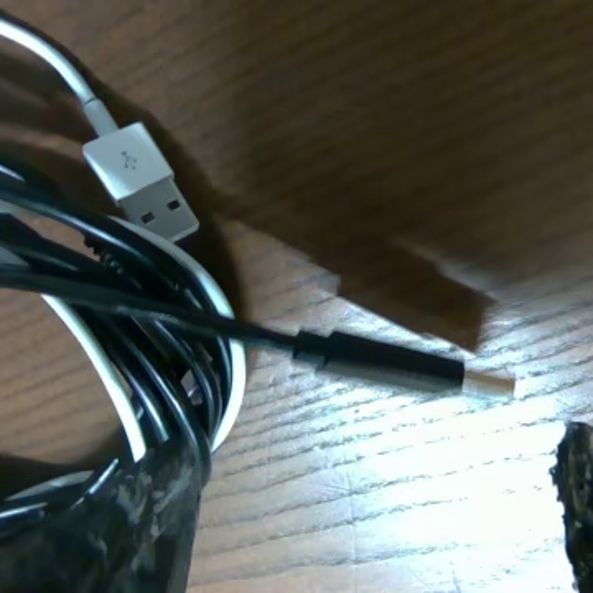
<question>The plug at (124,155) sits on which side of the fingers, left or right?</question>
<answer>left</answer>
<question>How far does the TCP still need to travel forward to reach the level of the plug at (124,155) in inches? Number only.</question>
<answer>1.7</answer>
